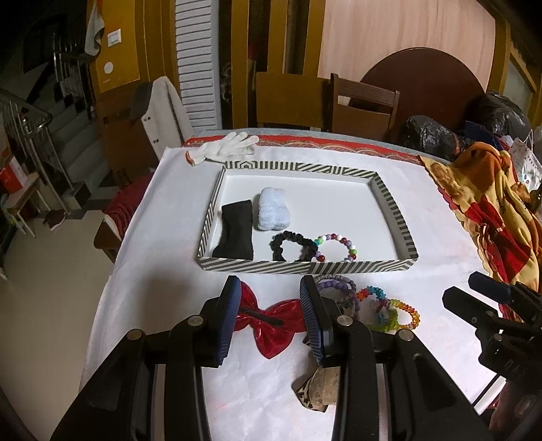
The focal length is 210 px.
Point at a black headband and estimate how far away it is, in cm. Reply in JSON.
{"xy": [235, 234], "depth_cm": 28.1}
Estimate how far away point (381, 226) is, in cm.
35.0
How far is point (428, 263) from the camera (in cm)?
30.1
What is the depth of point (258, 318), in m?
0.23
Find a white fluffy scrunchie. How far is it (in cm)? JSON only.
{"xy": [272, 212], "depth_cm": 31.1}
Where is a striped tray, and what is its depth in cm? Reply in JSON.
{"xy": [305, 266], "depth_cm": 26.5}
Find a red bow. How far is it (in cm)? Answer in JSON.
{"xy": [271, 315], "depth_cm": 23.6}
